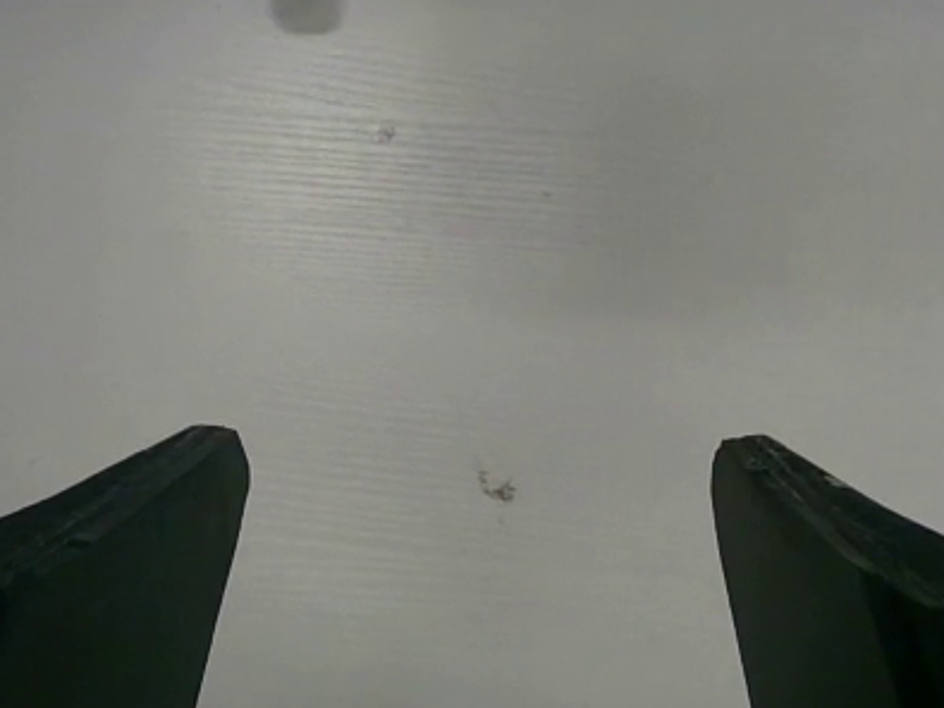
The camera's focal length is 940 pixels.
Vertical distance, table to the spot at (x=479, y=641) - 0.0cm.
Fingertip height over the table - 24.9cm.
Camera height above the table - 40.0cm.
